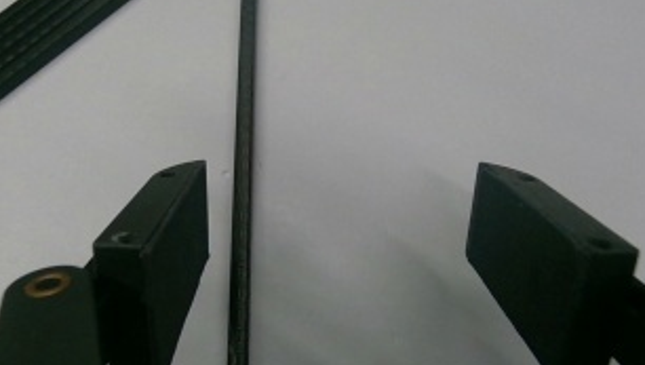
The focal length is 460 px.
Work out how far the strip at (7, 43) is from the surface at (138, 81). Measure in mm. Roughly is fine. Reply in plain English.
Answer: The direct distance between the strip at (7, 43) and the surface at (138, 81) works out to 49 mm.
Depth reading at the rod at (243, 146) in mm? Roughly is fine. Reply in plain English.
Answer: The rod at (243, 146) sits 134 mm from the camera.
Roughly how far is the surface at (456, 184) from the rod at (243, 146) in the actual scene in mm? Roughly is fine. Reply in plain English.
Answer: A string stretched from the surface at (456, 184) to the rod at (243, 146) would measure 62 mm.
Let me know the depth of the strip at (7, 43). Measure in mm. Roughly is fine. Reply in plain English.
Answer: The scene depth at the strip at (7, 43) is 147 mm.
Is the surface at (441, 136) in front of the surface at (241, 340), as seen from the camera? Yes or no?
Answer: No.
